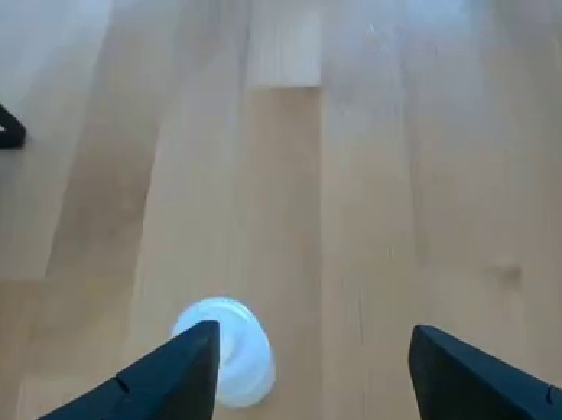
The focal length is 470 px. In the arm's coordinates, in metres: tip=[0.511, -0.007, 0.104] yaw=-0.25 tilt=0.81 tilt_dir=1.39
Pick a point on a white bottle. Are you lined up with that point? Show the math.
White bottle: at (246, 354)
Going straight down, the gripper lands at: (315, 414)
Offset right in the image ≈ -0.025 m
Offset up in the image ≈ 0.013 m
Image right, in the arm's axes = (cos(yaw), sin(yaw)) = (cos(-0.25), sin(-0.25)) = (0.969, -0.247)
Image up, in the arm's axes = (-sin(yaw), cos(yaw)) = (0.247, 0.969)
Move = offset right × image right + offset up × image up = -0.025 × (0.969, -0.247) + 0.013 × (0.247, 0.969) = (-0.021, 0.019) m
Goal = tip + move = (0.511, -0.007) + (-0.021, 0.019) = (0.490, 0.012) m
Distance to move = √((-0.021)² + 0.019²) = 0.028 m
Lined up (within 0.02 m)? 0.028 ≥ 0.02, so no
